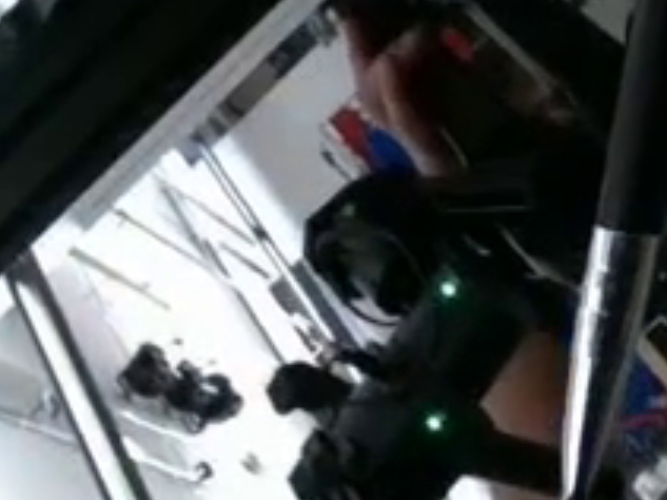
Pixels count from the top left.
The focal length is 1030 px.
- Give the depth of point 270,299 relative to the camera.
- about 521.5 cm
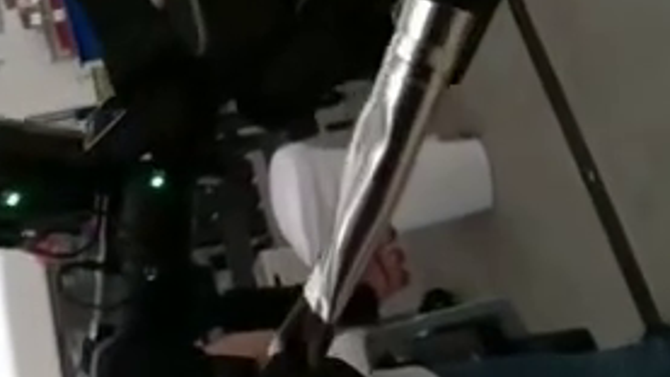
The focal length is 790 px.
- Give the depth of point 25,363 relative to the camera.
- about 426.3 cm
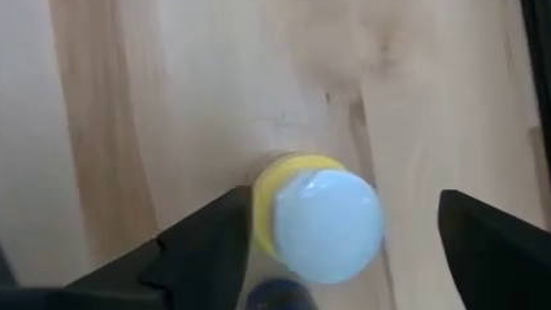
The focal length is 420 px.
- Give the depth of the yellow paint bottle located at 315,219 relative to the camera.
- about 9.2 cm
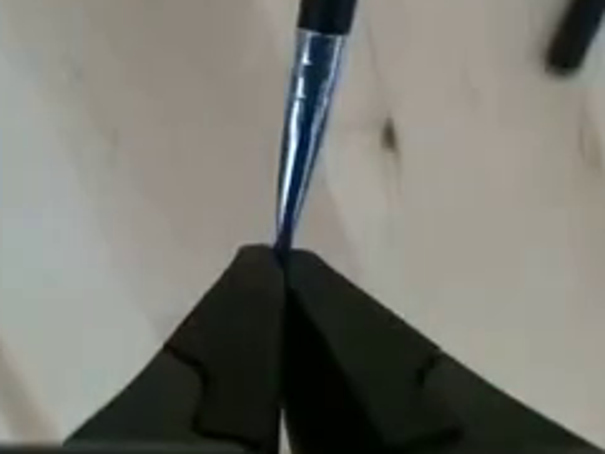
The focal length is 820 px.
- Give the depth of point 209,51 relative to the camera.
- about 13.7 cm
